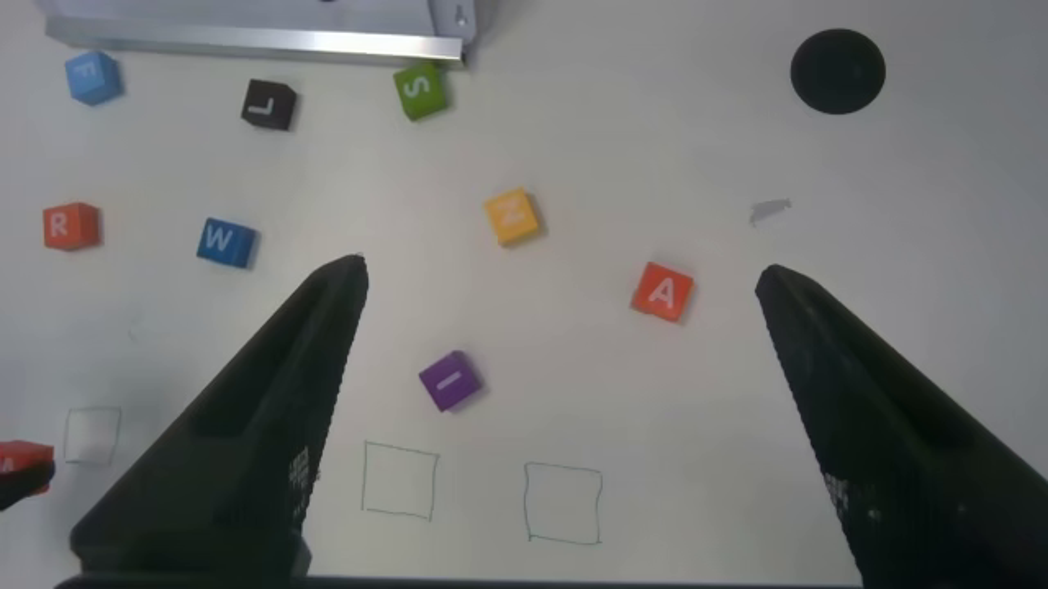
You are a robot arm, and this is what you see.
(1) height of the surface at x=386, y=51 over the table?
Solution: It's 1.8 centimetres up.
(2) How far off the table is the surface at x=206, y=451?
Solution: Its height is 28.4 centimetres.
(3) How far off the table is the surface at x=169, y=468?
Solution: It's 28.7 centimetres up.
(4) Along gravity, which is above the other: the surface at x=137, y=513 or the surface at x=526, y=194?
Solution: It's the surface at x=137, y=513.
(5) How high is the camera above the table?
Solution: The camera is at 35.6 centimetres.
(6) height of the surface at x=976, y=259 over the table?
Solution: Its height is 0.0 centimetres.
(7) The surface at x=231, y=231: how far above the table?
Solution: It's 1.6 centimetres up.
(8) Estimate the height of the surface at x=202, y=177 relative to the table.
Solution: It's 0.0 centimetres up.
